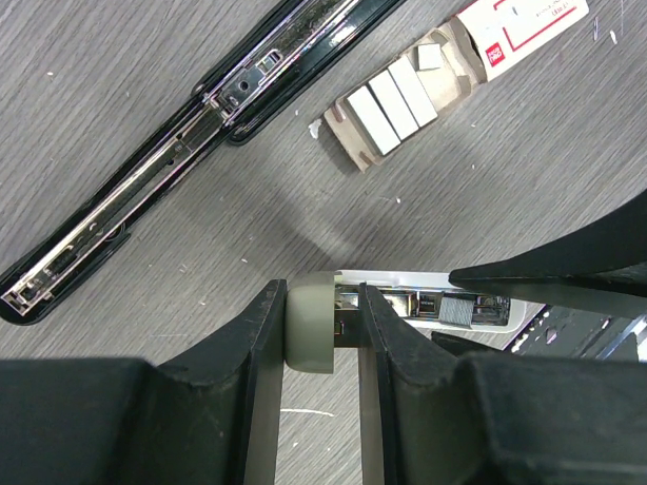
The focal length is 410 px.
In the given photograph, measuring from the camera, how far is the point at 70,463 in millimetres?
29

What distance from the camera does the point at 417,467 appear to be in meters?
0.058

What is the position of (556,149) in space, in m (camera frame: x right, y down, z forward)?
(0.143, -0.057, 0.250)

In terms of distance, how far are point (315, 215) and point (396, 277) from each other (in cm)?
6.1

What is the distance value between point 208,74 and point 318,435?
0.226 m

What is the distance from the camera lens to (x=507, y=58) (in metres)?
0.220

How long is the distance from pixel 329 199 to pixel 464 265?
9.6 cm

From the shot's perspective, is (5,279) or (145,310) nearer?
(5,279)

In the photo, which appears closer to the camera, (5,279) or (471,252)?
(5,279)

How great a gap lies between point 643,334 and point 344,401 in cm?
21.9

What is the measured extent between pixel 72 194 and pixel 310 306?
0.514 ft

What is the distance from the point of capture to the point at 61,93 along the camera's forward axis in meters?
0.200

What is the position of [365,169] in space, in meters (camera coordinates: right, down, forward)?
(0.023, -0.041, 0.233)

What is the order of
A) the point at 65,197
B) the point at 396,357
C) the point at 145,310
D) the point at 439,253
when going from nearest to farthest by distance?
the point at 396,357 < the point at 65,197 < the point at 145,310 < the point at 439,253

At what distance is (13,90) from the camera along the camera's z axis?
0.645 ft

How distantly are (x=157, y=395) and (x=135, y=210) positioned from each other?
6.81 inches

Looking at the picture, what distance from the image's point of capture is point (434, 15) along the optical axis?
0.724ft

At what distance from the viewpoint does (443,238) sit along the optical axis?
25.1 cm

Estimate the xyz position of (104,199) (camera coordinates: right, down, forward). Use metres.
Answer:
(-0.101, -0.020, 0.190)

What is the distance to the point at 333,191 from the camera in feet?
0.766

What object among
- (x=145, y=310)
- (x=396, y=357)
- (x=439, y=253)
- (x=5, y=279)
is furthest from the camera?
(x=439, y=253)

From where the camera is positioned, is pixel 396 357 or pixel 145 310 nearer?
pixel 396 357

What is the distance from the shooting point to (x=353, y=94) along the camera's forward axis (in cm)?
21.6
